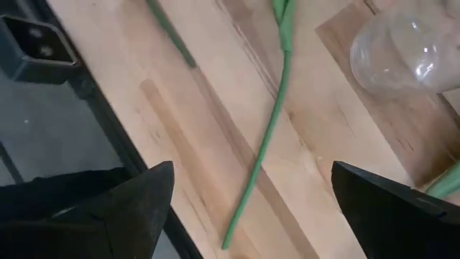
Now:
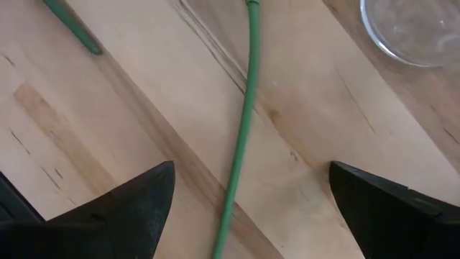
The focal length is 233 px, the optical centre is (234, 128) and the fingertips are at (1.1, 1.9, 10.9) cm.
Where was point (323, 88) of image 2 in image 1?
[324, 104]
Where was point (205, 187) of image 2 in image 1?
[245, 155]
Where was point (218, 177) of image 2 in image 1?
[253, 149]
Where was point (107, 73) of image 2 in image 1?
[197, 81]
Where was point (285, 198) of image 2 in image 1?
[292, 168]
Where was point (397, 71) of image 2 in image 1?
[371, 98]
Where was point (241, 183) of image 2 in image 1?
[267, 155]
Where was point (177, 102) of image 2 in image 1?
[236, 101]
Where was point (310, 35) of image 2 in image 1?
[320, 72]
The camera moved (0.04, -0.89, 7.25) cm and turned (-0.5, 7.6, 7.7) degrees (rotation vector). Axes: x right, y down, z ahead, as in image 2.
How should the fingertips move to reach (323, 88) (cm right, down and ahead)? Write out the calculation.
In image 1: (324, 104)
Lens distortion: small
Corrected for the turn = (324, 104) rotated by (0.5, -7.6, -7.7) degrees = (286, 94)
Disparity in x = 286 - 323 = -37 px
Pixels from centre = 286 - 234 = 52 px
Depth = (focal length * move right - pixels from centre * move ahead) / disparity = (233 * 0.04 - 52 * 7.25) / (-37) = (9.32 - 377) / (-37) = -367.68 / (-37) = 9.9 cm
Right of the camera = (x - centre x) * depth / focal length = (323 - 234) * 9.9 / 233 = 3.8 cm
Down from the camera = (y - centre y) * depth / focal length = (88 - 128) * 9.9 / 233 = -1.7 cm
Offset = (right, down, depth) - fingertips = (3.8, -1.7, 9.9) - (1.1, 1.9, 10.9) = (2.7, -3.6, -1.0) cm
Would the fingertips close on that exact spot? no
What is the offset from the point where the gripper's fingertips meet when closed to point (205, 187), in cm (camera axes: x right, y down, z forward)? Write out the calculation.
In image 1: (245, 155)
Lens distortion: small
Corrected for the turn = (245, 155) rotated by (0.5, -7.6, -7.7) degrees = (218, 153)
Disparity in y = 153 - 187 = -34 px
Pixels from centre = 153 - 128 = 25 px
Depth = (focal length * move down - pixels from centre * move ahead) / disparity = (233 * (-0.89) - 25 * 7.25) / (-34) = (-207.37 - 181.25) / (-34) = -388.62 / (-34) = 11.4 cm
Right of the camera = (x - centre x) * depth / focal length = (205 - 234) * 11.4 / 233 = -1.4 cm
Down from the camera = (y - centre y) * depth / focal length = (187 - 128) * 11.4 / 233 = 2.9 cm
Offset = (right, down, depth) - fingertips = (-1.4, 2.9, 11.4) - (1.1, 1.9, 10.9) = (-2.5, 1.0, 0.5) cm
Would the fingertips close on that exact spot? maybe
